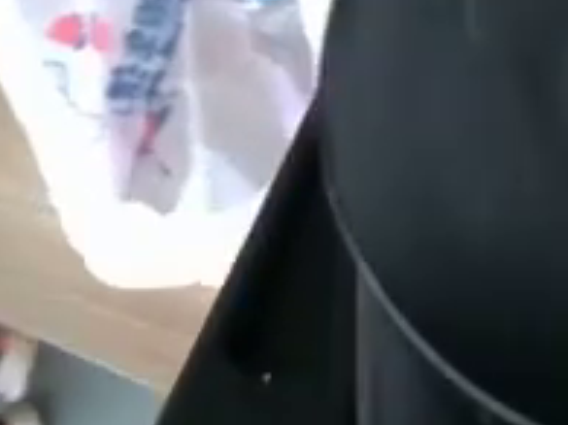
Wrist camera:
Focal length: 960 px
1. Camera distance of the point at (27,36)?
Maybe 64.4 cm.
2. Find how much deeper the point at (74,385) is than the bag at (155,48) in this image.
By about 79.1 cm.
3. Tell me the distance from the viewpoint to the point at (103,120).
The camera is 65.5 cm from the point at (103,120).
